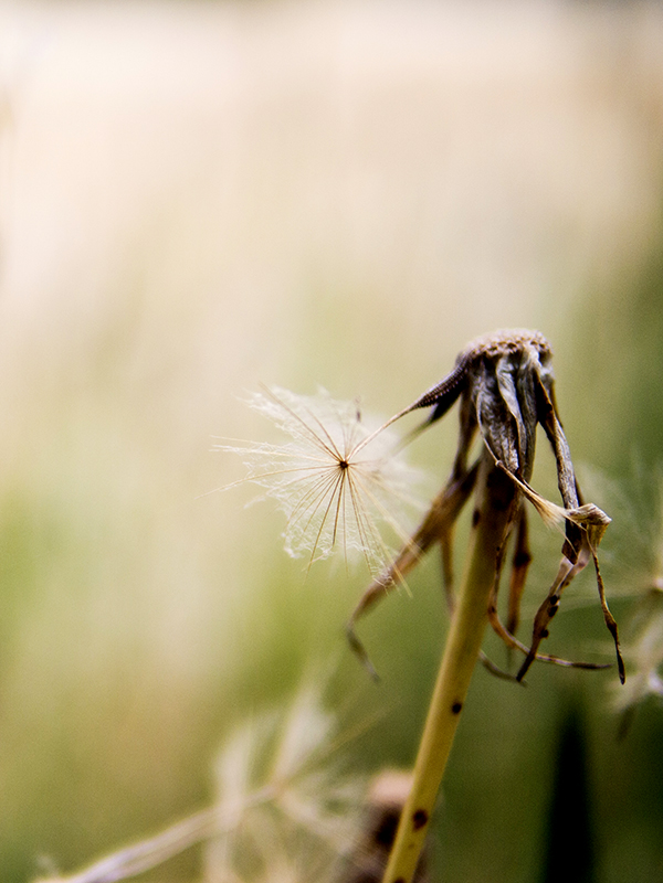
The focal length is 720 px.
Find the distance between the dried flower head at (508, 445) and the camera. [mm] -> Around 68 millimetres
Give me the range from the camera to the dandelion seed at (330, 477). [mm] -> Around 77 millimetres
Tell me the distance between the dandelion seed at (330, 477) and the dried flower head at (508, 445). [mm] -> Around 19 millimetres
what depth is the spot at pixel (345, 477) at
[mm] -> Around 77 millimetres
